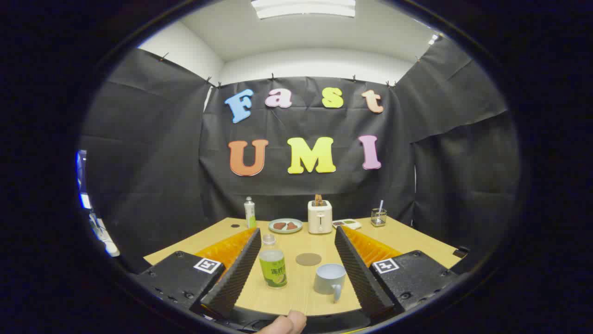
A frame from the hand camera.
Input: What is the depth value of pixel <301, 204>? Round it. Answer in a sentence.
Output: Pixel <301, 204> has a depth from the camera of 39 inches.
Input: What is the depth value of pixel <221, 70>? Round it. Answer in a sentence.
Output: Pixel <221, 70> has a depth from the camera of 47 inches.
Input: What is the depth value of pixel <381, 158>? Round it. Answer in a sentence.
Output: Pixel <381, 158> has a depth from the camera of 41 inches.
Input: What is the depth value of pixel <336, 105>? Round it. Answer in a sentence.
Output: Pixel <336, 105> has a depth from the camera of 43 inches.
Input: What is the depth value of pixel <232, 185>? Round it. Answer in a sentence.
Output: Pixel <232, 185> has a depth from the camera of 39 inches.
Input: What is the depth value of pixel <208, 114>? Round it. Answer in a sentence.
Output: Pixel <208, 114> has a depth from the camera of 40 inches.
